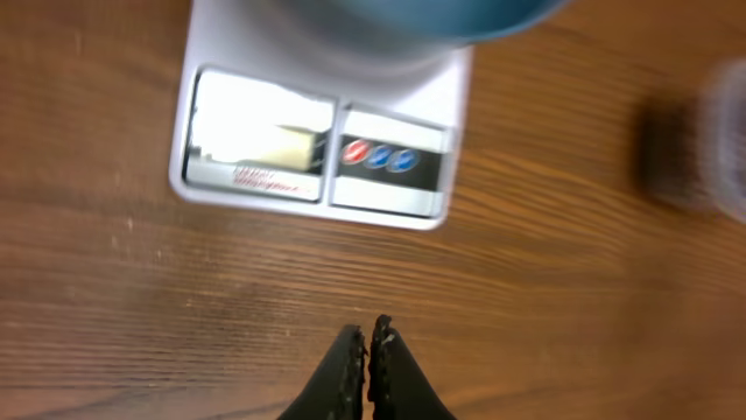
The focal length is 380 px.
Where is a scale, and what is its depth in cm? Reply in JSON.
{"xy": [319, 123], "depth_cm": 19.8}
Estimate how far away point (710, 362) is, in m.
0.365
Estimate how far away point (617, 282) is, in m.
0.315
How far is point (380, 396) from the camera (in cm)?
6.7
